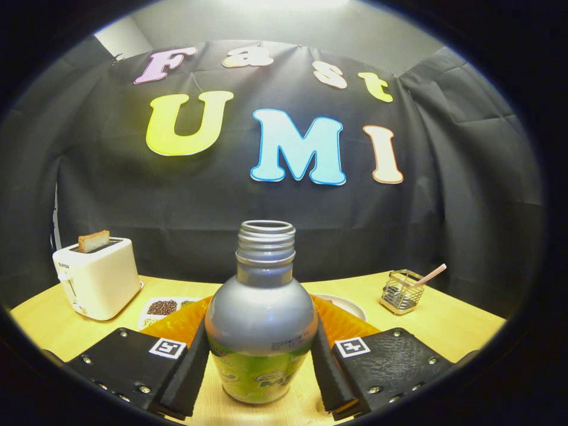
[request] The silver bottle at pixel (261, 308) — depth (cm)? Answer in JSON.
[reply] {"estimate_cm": 8.3}
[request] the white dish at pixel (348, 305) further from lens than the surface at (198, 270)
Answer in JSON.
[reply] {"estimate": false}
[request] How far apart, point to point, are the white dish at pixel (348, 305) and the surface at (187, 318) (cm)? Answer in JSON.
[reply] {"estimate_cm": 39.0}
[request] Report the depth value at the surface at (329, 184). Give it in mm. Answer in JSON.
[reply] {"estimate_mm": 643}
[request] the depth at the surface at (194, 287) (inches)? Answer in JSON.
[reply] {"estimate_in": 17.8}
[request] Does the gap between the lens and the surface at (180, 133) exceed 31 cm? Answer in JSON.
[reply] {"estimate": true}
